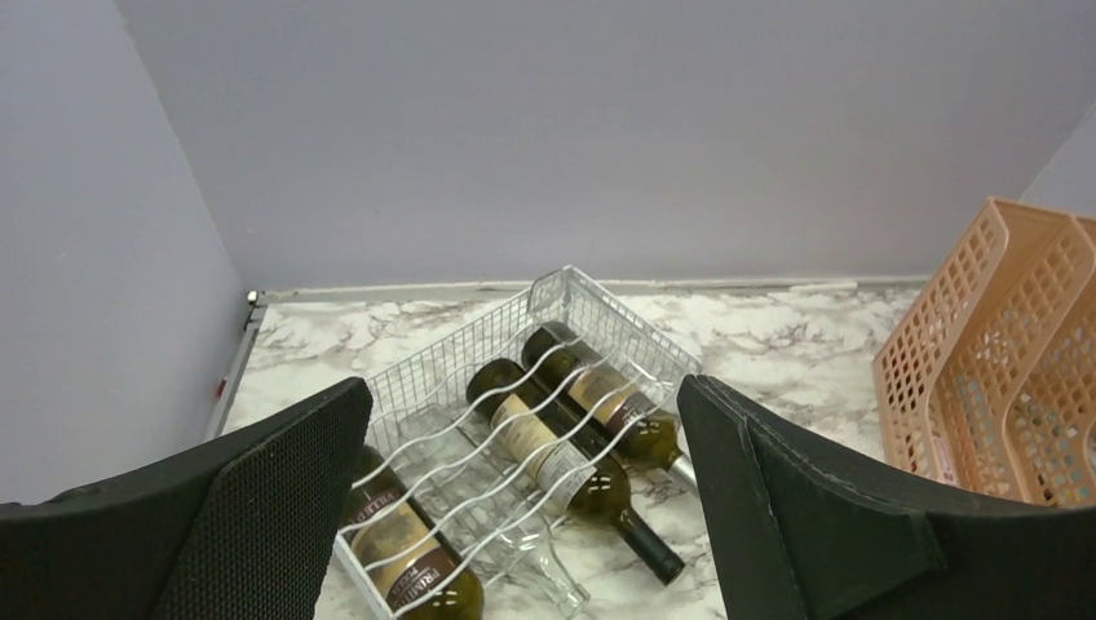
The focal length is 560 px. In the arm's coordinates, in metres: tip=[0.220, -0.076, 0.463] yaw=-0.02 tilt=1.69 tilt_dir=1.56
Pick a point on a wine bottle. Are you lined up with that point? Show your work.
Wine bottle: at (405, 578)
Going straight down, the gripper lands: below the picture
Gap right in the picture: about -0.086 m
Gap up in the picture: about 0.096 m
Picture right, in the arm's axes = (cos(yaw), sin(yaw)) = (cos(-0.02), sin(-0.02)) = (1.000, -0.020)
Picture up, in the arm's axes = (-sin(yaw), cos(yaw)) = (0.020, 1.000)
Move = gap right * picture right + gap up * picture up = -0.086 * (1.000, -0.020) + 0.096 * (0.020, 1.000) = (-0.084, 0.098) m
New position = tip + move = (0.220, -0.076) + (-0.084, 0.098) = (0.136, 0.022) m
Distance to move = sqrt((-0.084)^2 + 0.098^2) = 0.129 m
Lined up (within 0.02 m)? 0.129 >= 0.02, so no
